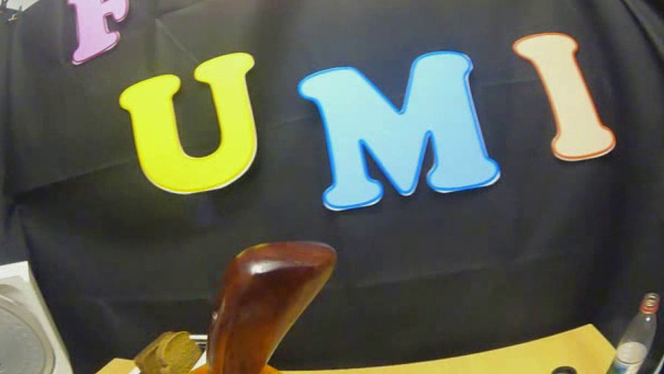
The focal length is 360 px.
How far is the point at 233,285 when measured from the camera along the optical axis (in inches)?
3.16

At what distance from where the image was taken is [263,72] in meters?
0.699

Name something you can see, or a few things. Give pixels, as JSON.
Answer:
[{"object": "small bottle", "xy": [626, 361]}]

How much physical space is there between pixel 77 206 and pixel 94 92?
36.2cm

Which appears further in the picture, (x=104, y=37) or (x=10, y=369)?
(x=104, y=37)

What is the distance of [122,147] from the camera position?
73.7 centimetres

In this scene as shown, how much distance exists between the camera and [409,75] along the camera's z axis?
0.667 meters

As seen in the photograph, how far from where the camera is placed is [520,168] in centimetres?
64.5

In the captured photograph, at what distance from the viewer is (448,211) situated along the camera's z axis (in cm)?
67.0

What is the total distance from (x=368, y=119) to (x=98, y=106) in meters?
0.671

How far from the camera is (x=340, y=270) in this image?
69.9 centimetres

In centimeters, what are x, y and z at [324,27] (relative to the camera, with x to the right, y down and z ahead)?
(0.6, -38.0, 68.1)

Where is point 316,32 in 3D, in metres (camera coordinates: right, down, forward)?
(-0.011, -0.369, 0.683)

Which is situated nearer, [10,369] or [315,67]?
[10,369]

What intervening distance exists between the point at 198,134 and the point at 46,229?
23.66 inches

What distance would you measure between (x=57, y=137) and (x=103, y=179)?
244 mm

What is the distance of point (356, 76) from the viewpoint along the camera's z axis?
67.9cm
